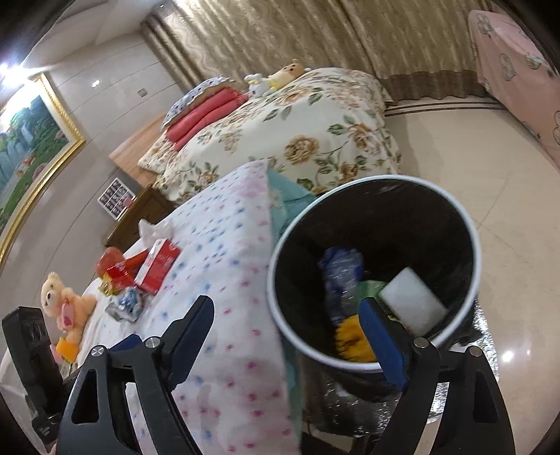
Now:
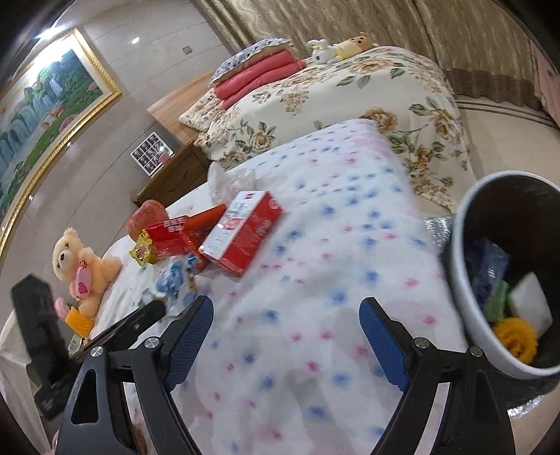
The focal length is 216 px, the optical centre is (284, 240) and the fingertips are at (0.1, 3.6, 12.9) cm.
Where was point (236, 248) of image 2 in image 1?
[151, 277]
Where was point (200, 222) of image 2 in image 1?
[135, 262]
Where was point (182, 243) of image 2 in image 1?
[129, 277]
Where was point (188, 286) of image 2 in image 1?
[140, 304]
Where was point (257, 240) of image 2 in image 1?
[165, 270]
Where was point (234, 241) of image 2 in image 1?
[148, 274]
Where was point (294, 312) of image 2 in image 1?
[173, 311]
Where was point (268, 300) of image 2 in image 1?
[164, 306]
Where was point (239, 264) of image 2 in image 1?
[154, 287]
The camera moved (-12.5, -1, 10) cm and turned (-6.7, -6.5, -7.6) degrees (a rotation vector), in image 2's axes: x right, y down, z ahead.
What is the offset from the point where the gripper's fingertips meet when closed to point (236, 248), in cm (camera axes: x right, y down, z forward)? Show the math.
Same point in image 1: (151, 277)
Lens distortion: too large to triangulate
Depth: about 19.6 cm
Right of the camera = (x - centre x) * depth / focal length = (236 - 284) * 19.6 / 216 = -4.4 cm
Down from the camera = (y - centre y) * depth / focal length = (248 - 240) * 19.6 / 216 = 0.7 cm
Offset = (right, down, depth) - fingertips = (-4.4, 0.7, 19.6) - (0.1, 3.6, 12.9) = (-4.5, -2.9, 6.7) cm
If I closed now, would that point be between the fingertips? no
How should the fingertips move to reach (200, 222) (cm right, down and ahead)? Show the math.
Same point in image 1: (135, 262)
Lens distortion: too large to triangulate
Depth: about 22.2 cm
Right of the camera: about -9.1 cm
Down from the camera: about -1.9 cm
Offset = (right, down, depth) - fingertips = (-9.1, -1.9, 22.2) - (0.1, 3.6, 12.9) = (-9.2, -5.5, 9.3) cm
If I closed now, would that point be between the fingertips? no
